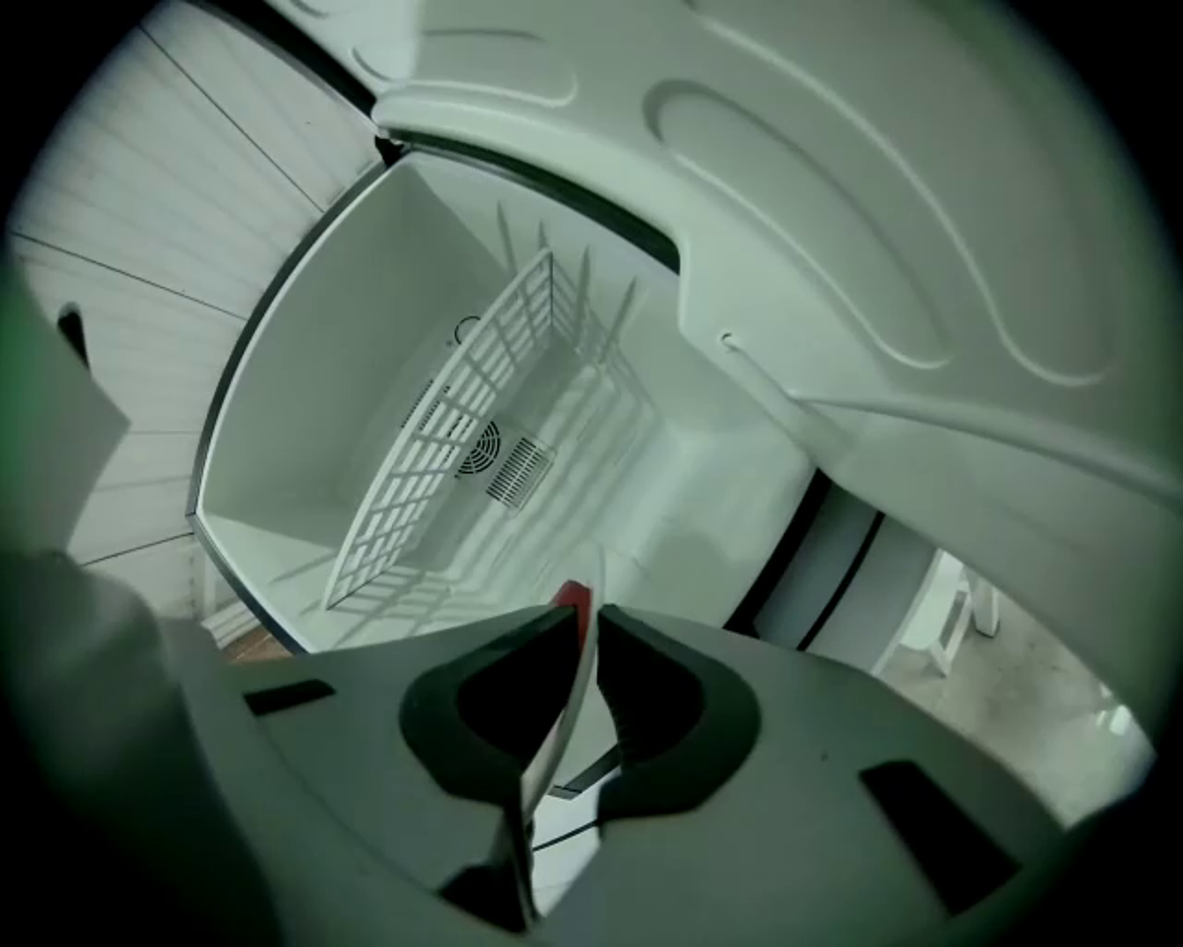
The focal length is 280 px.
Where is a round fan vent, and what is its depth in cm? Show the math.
Location: (487, 448)
Edge pixels: (470, 473), (498, 432)
Size in the image = √((498 - 470)² + (473 - 432)²) = 50 px
Real size ≈ 6.3 cm
Distance = focal length × real size / size in the image = 280 × 6.3 / 50 = 35.3 cm
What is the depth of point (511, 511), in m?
0.354
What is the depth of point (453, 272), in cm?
26.9
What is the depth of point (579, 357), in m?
0.345
